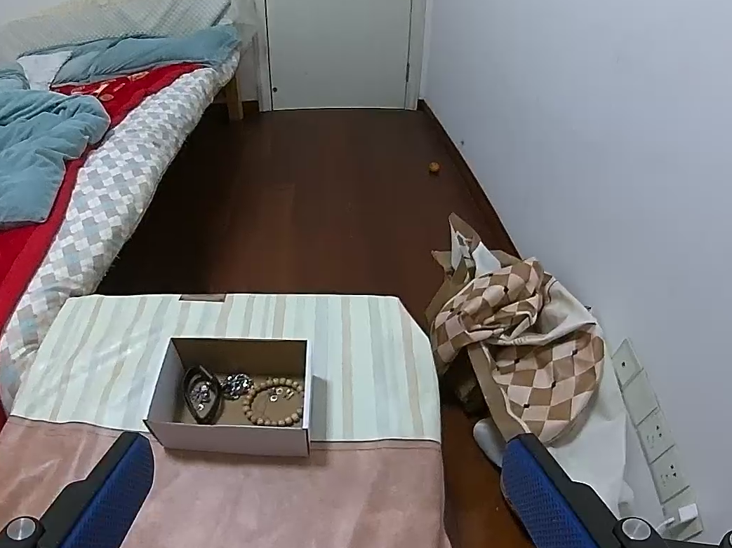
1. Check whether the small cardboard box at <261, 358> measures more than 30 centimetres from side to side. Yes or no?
No.
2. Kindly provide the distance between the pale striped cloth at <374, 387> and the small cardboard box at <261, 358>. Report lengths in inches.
5.8 inches.
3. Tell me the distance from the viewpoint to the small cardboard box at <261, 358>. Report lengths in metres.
0.530 metres.
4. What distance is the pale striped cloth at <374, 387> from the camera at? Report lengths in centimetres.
54.3 centimetres.
